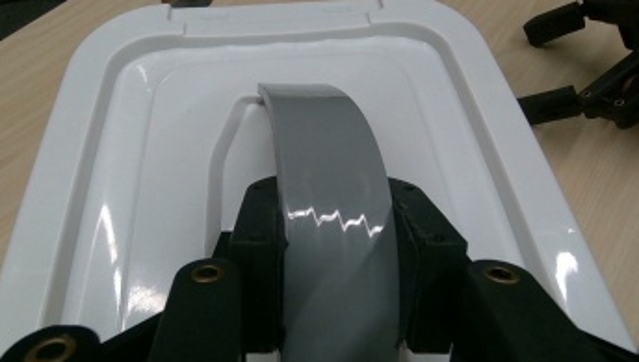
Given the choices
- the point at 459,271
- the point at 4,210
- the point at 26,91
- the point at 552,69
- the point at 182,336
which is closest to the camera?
the point at 182,336

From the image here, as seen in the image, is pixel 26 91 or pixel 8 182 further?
pixel 26 91

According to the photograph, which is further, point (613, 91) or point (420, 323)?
point (613, 91)

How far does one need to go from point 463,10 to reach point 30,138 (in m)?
0.388

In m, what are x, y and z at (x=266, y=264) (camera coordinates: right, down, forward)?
(-0.010, 0.016, 0.075)

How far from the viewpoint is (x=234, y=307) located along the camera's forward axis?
0.061 meters

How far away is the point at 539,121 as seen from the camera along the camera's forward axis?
0.997 ft

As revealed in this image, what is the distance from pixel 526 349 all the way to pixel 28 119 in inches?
14.26

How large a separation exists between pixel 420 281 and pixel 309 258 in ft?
0.071

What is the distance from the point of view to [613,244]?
279mm

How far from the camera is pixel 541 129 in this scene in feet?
1.061

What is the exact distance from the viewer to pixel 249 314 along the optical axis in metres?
0.076

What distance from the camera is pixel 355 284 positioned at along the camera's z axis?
80 mm

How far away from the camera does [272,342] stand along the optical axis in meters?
0.077

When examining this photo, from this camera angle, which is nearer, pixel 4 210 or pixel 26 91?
pixel 4 210

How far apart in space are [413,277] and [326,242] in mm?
18

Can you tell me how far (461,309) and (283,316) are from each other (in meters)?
0.033

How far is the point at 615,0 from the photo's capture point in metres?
0.295

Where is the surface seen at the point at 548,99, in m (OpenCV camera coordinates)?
(0.160, -0.057, 0.291)

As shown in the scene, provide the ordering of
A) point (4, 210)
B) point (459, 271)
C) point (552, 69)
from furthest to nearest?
point (552, 69) → point (4, 210) → point (459, 271)

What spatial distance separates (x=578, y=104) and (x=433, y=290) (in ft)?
0.875

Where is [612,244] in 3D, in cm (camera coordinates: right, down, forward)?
(19.6, 4.3, 27.9)

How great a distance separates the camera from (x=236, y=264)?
0.074 meters
